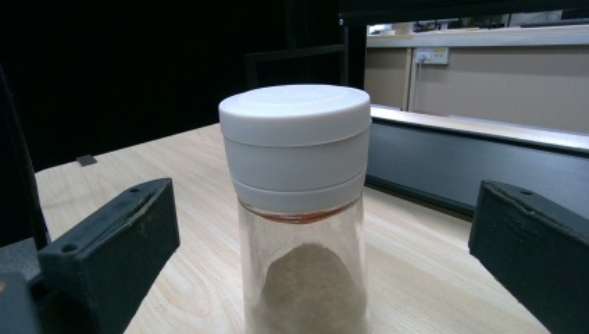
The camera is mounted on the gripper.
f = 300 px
[request] Find any table and give the pixel.
[reply] [429, 277]
[request] checking depth order, the point at [441, 238] or the point at [317, 248] nearer the camera?
[reply] the point at [317, 248]
[request] Give a pixel on a white-capped jar, and its distance along the optical axis in centimetres.
[reply] [299, 209], 10 cm
[request] Okay, the point at [368, 262] versus the point at [372, 315]: which one's closer to the camera?
[reply] the point at [372, 315]
